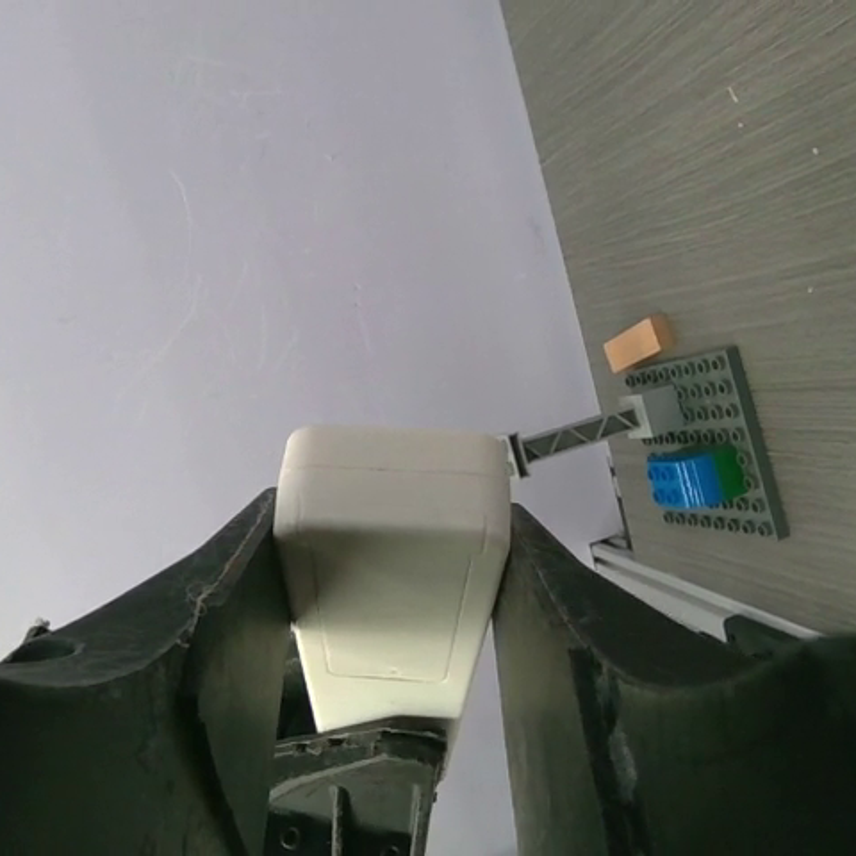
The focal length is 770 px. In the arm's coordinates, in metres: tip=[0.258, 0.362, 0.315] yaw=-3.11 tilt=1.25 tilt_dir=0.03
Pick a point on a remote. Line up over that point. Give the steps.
Remote: pixel (389, 607)
Spot straight below the gripper: right of the image
Error right in the image ≈ 0.022 m (measured parallel to the ground, though from here the point appears left of the landing spot)
Error up in the image ≈ 0.007 m
Image right, in the arm's axes = (cos(yaw), sin(yaw)) = (cos(-3.11), sin(-3.11)) = (-1.000, -0.032)
Image up, in the arm's axes = (-sin(yaw), cos(yaw)) = (0.032, -1.000)
Move = error right × image right + error up × image up = 0.022 × (-1.000, -0.032) + 0.007 × (0.032, -1.000) = (-0.022, -0.008) m
New position = tip + move = (0.258, 0.362) + (-0.022, -0.008) = (0.236, 0.354) m
Length of the move = √((-0.022)² + (-0.008)²) = 0.023 m
Lined up before the move (within 0.02 m)? 0.023 ≥ 0.02, so no
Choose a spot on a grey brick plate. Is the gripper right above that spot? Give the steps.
Grey brick plate: pixel (758, 469)
Spot straight below the gripper: right of the image
Error right in the image ≈ -0.127 m
Error up in the image ≈ -0.266 m
Image right, in the arm's axes = (cos(yaw), sin(yaw)) = (cos(-3.11), sin(-3.11)) = (-1.000, -0.032)
Image up, in the arm's axes = (-sin(yaw), cos(yaw)) = (0.032, -1.000)
Move = error right × image right + error up × image up = -0.127 × (-1.000, -0.032) + (-0.266) × (0.032, -1.000) = (0.118, 0.270) m
New position = tip + move = (0.258, 0.362) + (0.118, 0.270) = (0.376, 0.632) m
Length of the move = √(0.118² + 0.270²) = 0.295 m
Lined up (within 0.02 m)? 0.295 ≥ 0.02, so no
